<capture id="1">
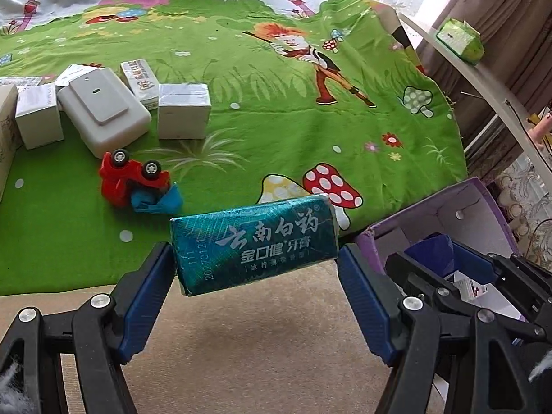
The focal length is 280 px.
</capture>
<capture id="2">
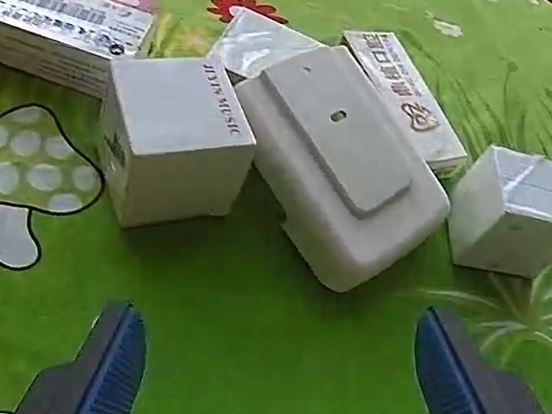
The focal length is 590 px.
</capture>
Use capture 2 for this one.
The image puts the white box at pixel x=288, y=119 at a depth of 0.205 m.
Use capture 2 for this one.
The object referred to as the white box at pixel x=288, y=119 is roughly 0.083 m long.
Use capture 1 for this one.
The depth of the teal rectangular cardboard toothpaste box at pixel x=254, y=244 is 0.103 m.
